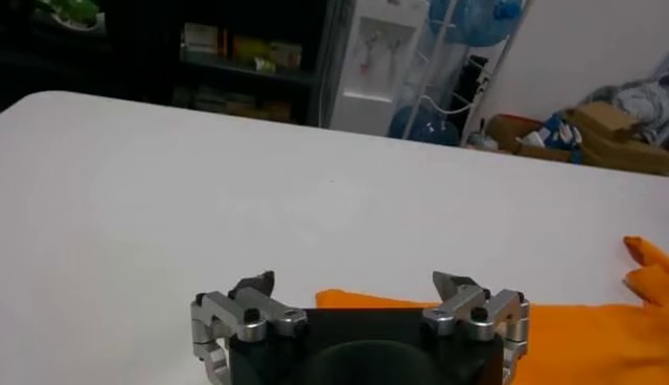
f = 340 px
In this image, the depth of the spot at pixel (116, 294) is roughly 22 centimeters.
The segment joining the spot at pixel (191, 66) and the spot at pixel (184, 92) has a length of 25 centimeters.
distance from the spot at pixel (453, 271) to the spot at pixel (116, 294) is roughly 26 centimeters
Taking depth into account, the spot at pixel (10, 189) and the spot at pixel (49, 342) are 15 centimeters apart.
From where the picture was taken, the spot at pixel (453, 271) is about 31 centimeters away.
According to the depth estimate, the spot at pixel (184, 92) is 163 centimeters from the camera.
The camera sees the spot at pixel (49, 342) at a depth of 19 centimeters.
